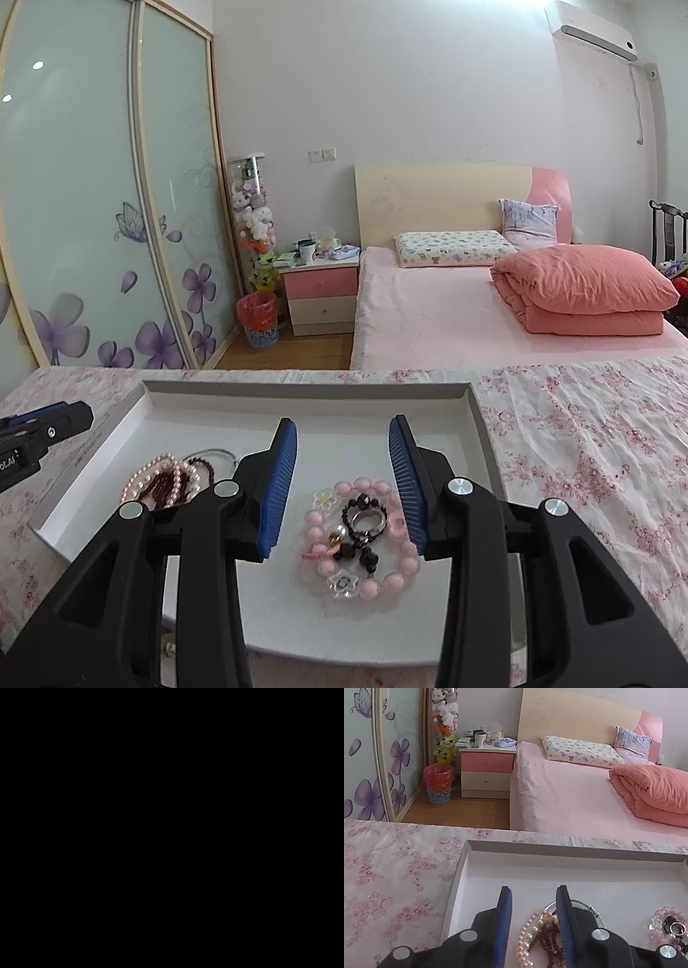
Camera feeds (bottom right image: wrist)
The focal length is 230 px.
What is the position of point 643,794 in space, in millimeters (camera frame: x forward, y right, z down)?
(1016, 653, -179)

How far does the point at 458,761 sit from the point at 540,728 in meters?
0.792

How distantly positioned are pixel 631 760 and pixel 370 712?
203.5 centimetres

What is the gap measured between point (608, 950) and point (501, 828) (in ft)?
5.107

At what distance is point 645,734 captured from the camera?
1859 mm

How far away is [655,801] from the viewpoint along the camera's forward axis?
96.5cm

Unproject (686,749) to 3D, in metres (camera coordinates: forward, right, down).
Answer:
(2.008, 2.020, -0.983)

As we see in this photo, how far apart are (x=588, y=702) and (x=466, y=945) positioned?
7.126 feet

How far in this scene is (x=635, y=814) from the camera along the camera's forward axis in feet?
3.567

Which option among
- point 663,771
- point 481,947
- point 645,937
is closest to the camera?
point 481,947

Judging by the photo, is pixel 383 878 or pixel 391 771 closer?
pixel 383 878

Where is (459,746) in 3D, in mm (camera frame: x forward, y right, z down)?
(1692, -458, -653)

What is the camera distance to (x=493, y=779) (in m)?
1.856

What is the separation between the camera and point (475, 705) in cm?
181.8

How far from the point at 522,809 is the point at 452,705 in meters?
1.243

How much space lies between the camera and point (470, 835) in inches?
12.50

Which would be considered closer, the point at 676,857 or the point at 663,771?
the point at 676,857

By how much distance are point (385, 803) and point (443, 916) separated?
1.437 meters

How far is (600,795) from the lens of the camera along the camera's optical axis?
1237 mm

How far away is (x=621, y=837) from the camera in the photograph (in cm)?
90.5

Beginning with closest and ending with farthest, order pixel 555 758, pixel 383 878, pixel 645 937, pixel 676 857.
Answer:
pixel 645 937
pixel 383 878
pixel 676 857
pixel 555 758

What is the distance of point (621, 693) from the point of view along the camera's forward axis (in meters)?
1.733
